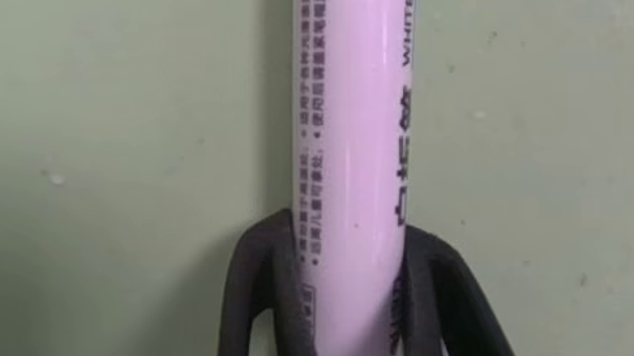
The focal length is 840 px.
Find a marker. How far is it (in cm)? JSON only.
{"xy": [355, 129], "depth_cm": 10.4}
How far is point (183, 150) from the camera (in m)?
0.122
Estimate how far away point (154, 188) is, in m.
0.124
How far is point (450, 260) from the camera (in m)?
0.108
